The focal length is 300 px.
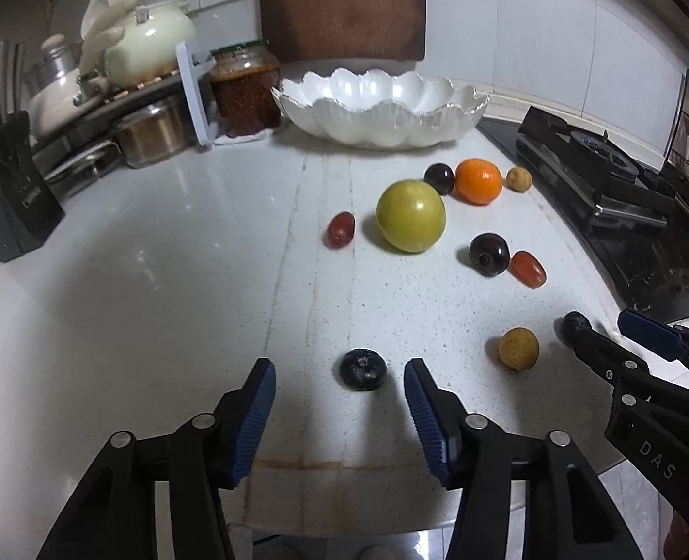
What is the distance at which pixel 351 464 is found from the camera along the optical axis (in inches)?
4.43

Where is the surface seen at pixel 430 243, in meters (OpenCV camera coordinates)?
(0.056, -0.024, 0.190)

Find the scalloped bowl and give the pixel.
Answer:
[382, 114]

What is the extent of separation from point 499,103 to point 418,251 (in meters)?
0.481

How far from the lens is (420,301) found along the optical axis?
0.566 feet

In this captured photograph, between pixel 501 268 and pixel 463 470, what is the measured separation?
146 millimetres

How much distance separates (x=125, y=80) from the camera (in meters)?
0.273

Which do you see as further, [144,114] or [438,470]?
[144,114]

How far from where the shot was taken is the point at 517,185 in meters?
0.254

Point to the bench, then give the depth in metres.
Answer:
(149,298), 0.183 metres

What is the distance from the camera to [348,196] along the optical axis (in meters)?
0.253

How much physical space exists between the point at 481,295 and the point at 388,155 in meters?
0.207

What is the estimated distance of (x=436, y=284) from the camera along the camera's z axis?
18.1cm

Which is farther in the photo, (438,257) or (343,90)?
(343,90)

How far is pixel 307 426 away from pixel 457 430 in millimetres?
78

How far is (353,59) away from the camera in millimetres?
415

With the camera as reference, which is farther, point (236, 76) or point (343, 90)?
point (343, 90)

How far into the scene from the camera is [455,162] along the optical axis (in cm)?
30.2

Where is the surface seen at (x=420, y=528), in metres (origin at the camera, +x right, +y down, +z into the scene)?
(0.033, 0.104, 0.090)
